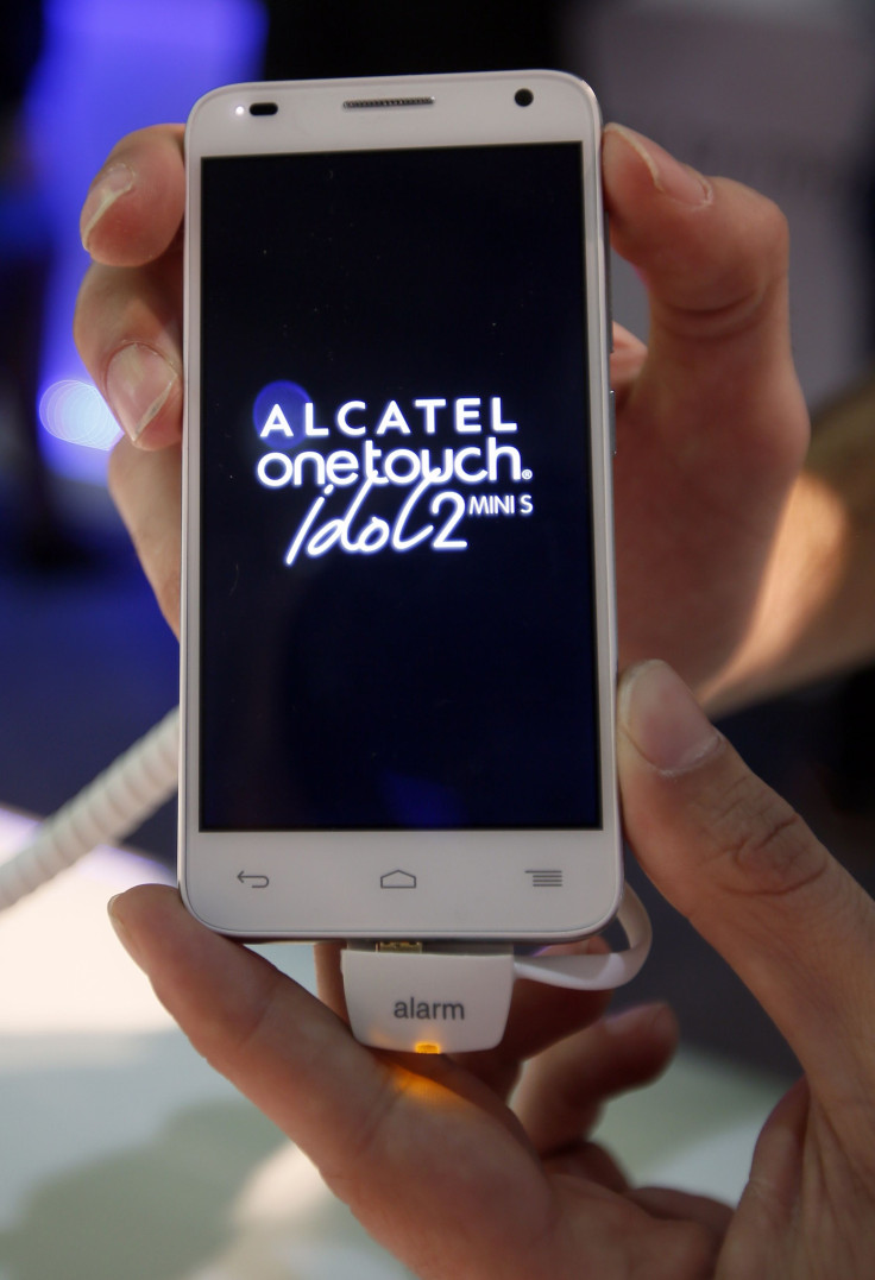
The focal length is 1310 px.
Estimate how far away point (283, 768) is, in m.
0.20
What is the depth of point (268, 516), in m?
0.20
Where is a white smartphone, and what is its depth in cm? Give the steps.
Location: (398, 514)
Edge pixels: (392, 79), (398, 935)
Size in the image = √((398 - 392)² + (935 - 79)²) = 856 px
Real size ≈ 12.9 cm
Depth = focal length · real size / size in the image = 1310 · 12.9 / 856 = 19.7 cm
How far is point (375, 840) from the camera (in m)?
0.19
